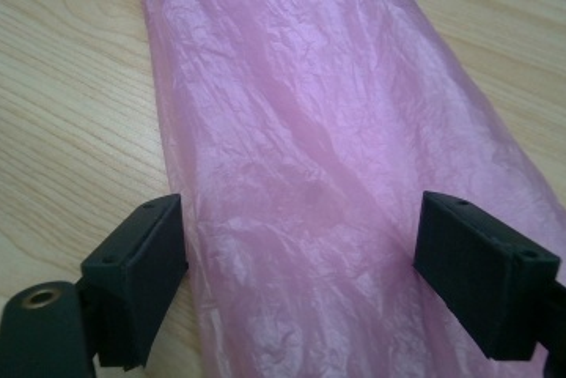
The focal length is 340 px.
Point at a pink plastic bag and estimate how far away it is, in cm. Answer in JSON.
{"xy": [318, 158], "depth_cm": 10.0}
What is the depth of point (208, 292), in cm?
8.5
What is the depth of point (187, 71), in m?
0.126
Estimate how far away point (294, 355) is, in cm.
7.7
